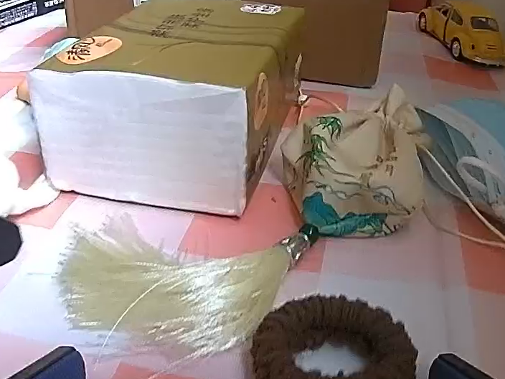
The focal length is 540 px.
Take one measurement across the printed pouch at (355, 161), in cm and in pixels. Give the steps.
True size: about 5.7 cm
Endpoints: (337, 112), (384, 236)
Size in the image = sqrt((384 - 337)^2 + (236 - 112)^2) = 133 px
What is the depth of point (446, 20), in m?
0.425
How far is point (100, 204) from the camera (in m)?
0.228
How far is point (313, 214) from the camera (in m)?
0.208
